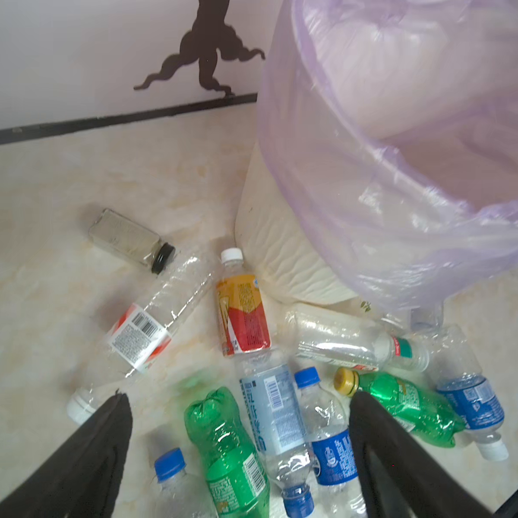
(1) Suppose the black lid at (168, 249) gets bumped rightward in the photo. Does that move it toward the centre?
Solution: Yes.
(2) If a conveyor moved the black lid sideways until it reached the gripper, would it carry the black lid left or right in the camera image?
Solution: Right.
(3) If the bag at (446, 159) were pushed directly away from the centre of the photo, which way would it move in the image, right or left?
Solution: Right.
